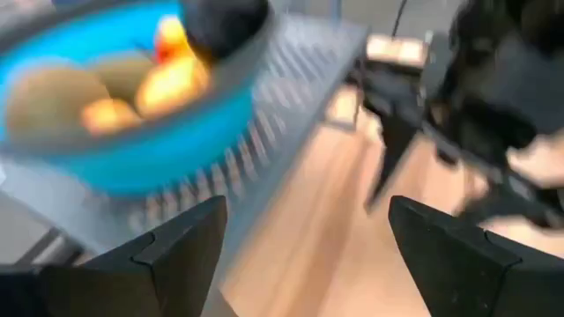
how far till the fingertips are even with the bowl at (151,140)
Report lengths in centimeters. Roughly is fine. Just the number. 2
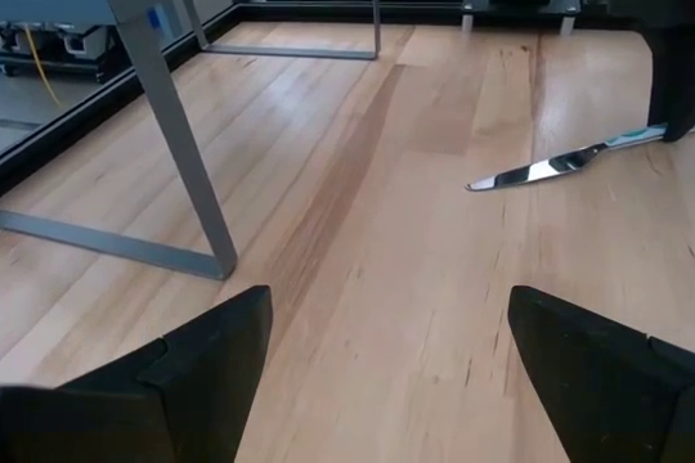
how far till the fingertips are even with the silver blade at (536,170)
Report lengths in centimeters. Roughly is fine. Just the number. 19
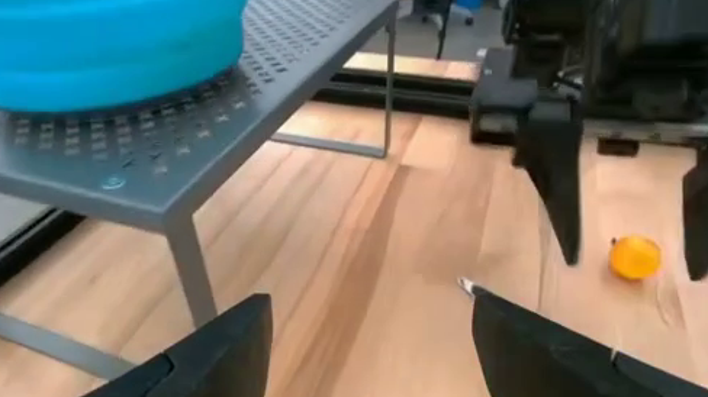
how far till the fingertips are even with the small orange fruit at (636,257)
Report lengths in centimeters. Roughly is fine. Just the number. 21
